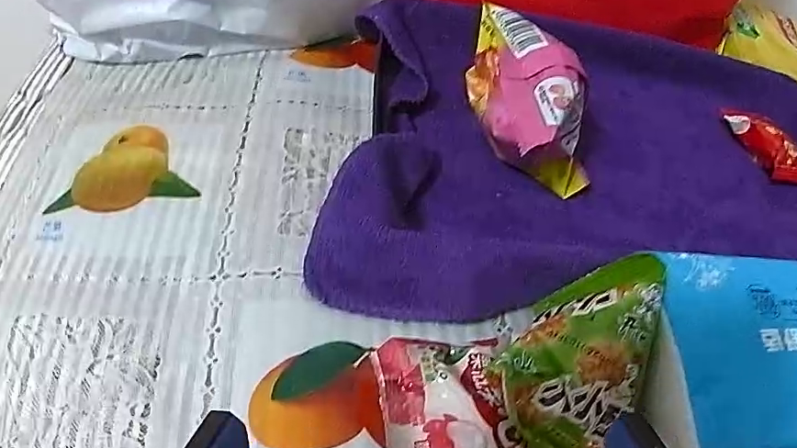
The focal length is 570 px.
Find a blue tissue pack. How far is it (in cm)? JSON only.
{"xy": [780, 364], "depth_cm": 17.1}
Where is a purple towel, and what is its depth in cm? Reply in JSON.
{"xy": [398, 257], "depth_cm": 21.4}
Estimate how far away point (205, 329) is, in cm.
21.9
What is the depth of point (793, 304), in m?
0.19
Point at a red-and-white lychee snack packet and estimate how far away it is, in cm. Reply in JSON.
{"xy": [438, 402], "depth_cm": 18.5}
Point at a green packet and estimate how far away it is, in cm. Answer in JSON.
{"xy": [571, 373], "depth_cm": 17.5}
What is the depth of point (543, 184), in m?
0.29
